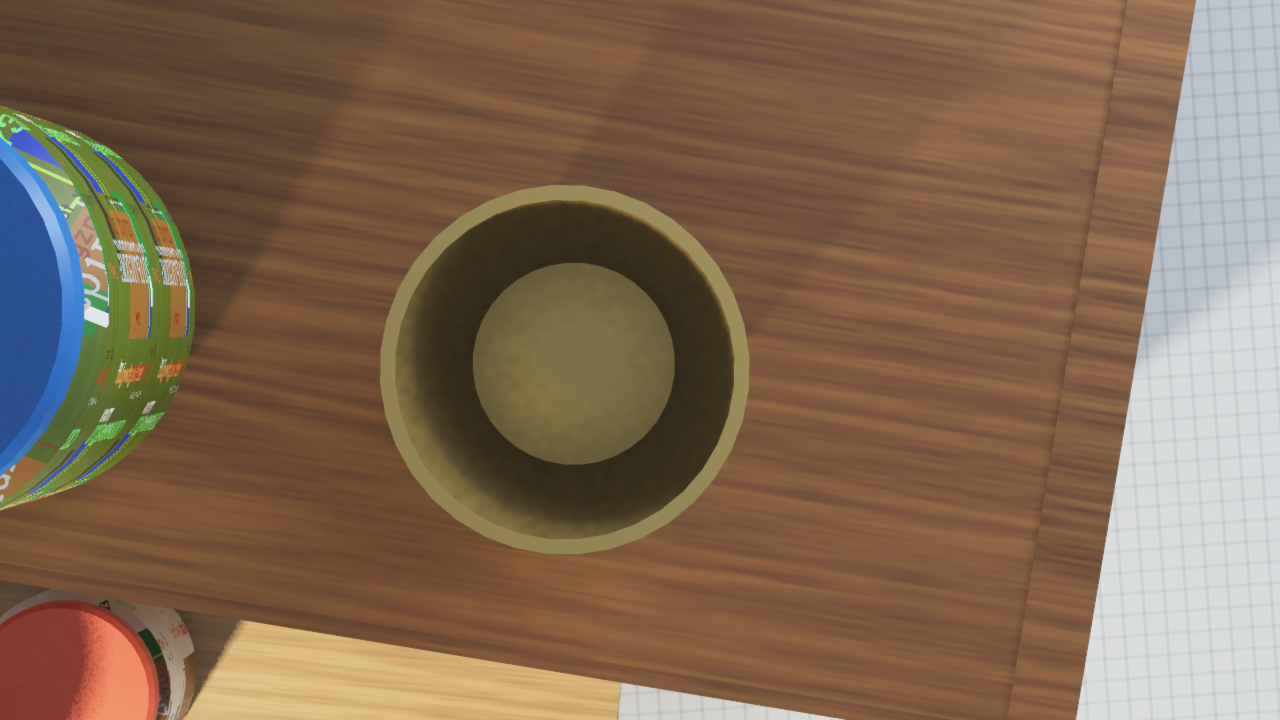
Question: Depth estimate for the cup at [564, 369], please.
Answer: Roughly 78.6 cm.

Question: How far is the surface at [533, 141] from where the picture was taken?
Answer: Roughly 78.9 cm.

Question: Camera-to-surface at [184, 624] range?
Answer: Roughly 134.5 cm.

Question: Give the depth of the surface at [1175, 650] relative to the camera.
Answer: Roughly 135.2 cm.

Question: How far is it from the cup at [564, 369] over to the surface at [21, 694]?
Answer: Roughly 52.1 cm.

Question: Am I right that the surface at [34, 693] is closer to the camera than the surface at [559, 173], or not?
Answer: Nope.

Question: Which object lies further away from the lens, the surface at [21, 694] or the surface at [286, 295]?
Answer: The surface at [21, 694].

